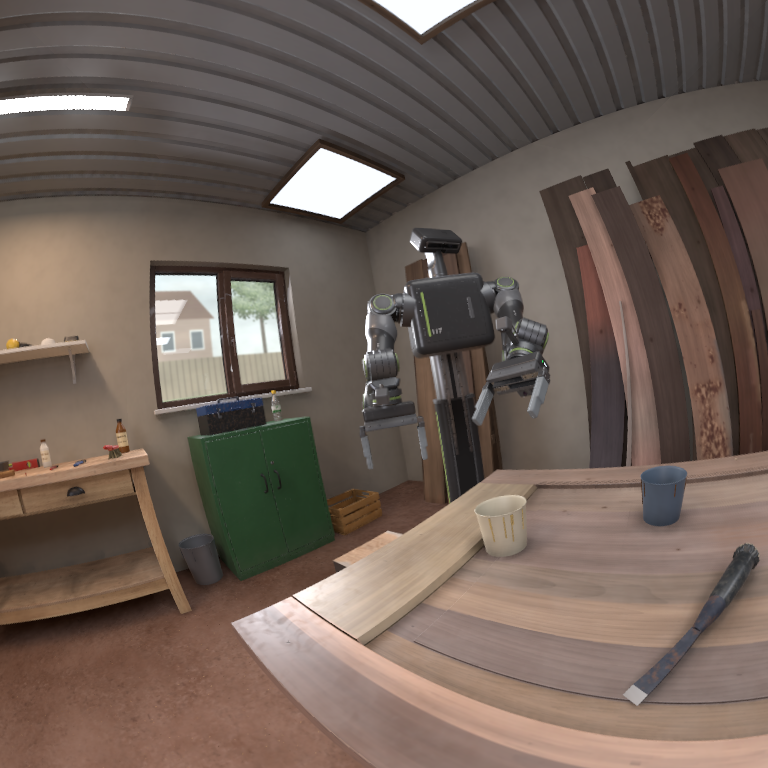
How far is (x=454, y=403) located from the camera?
1.28m

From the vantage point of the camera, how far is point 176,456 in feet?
6.04

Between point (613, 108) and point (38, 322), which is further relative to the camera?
point (613, 108)

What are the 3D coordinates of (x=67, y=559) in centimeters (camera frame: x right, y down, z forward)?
(-198.1, 109.9, 113.7)

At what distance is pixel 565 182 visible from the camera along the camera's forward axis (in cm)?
157.2

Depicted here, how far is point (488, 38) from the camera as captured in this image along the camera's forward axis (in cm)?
99.3

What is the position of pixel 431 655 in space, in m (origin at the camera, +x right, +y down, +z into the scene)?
(0.055, 0.314, 0.285)

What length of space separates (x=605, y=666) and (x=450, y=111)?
8.429 ft

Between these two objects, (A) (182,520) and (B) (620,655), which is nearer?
(B) (620,655)

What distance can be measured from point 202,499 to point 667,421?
2.77m

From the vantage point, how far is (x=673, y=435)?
1.16 metres

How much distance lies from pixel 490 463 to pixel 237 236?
2669mm

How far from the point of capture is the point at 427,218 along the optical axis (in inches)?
110.29

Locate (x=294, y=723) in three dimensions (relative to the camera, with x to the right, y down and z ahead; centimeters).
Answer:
(-28.3, 107.5, 60.5)

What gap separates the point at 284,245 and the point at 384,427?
2.52 meters

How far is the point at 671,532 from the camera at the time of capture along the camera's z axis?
34.5 cm

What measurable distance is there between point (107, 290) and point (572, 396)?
3347 millimetres

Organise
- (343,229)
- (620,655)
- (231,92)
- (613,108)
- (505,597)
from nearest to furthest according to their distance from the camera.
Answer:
(620,655) → (505,597) → (231,92) → (613,108) → (343,229)

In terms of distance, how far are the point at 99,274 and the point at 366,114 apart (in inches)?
81.31

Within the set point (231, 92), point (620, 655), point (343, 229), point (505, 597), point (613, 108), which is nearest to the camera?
point (620, 655)

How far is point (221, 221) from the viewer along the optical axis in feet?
7.29

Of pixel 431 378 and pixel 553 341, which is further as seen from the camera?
pixel 431 378

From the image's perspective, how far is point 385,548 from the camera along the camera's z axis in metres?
0.57
